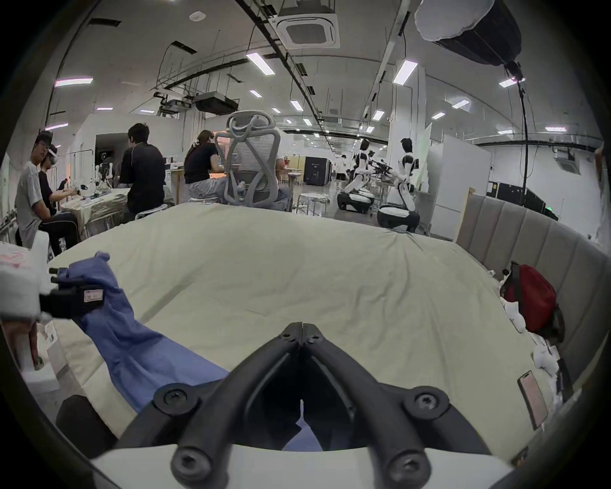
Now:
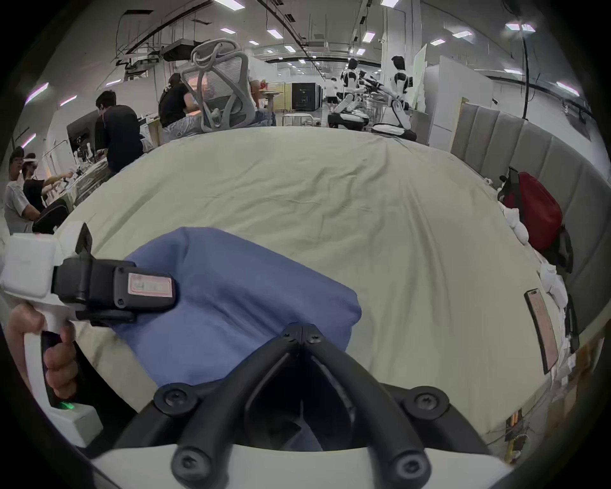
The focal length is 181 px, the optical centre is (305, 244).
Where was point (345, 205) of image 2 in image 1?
[384, 335]
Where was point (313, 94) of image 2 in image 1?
[324, 169]
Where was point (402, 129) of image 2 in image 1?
[407, 211]
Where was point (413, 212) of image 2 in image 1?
[434, 334]
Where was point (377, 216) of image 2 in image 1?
[409, 344]
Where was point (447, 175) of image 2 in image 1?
[457, 278]
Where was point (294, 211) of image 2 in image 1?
[345, 344]
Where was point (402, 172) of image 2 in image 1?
[422, 285]
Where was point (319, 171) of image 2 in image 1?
[356, 291]
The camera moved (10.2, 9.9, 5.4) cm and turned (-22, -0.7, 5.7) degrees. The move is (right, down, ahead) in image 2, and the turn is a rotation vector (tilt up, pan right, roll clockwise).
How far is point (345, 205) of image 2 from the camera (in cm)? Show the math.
Match in image 1: (384, 335)
Lens distortion: too large to triangulate
Estimated depth ≈ 28.8 cm
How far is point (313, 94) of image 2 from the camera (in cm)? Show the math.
Match in image 1: (324, 169)
Lens distortion: too large to triangulate
Estimated depth ≈ 507.7 cm
